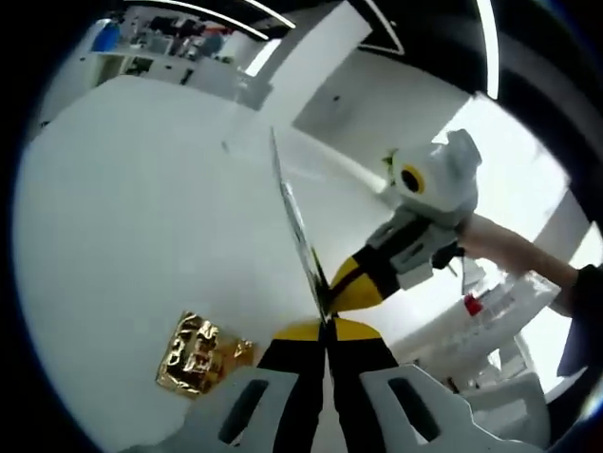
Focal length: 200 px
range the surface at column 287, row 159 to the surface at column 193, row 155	28 cm
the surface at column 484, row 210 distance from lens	149 cm
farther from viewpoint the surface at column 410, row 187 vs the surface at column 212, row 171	the surface at column 212, row 171
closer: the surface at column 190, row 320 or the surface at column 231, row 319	the surface at column 190, row 320
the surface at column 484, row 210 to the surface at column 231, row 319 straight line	244 cm
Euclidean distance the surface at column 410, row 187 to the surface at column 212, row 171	27 cm
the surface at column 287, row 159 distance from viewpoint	52 cm
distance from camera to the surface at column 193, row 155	28 cm
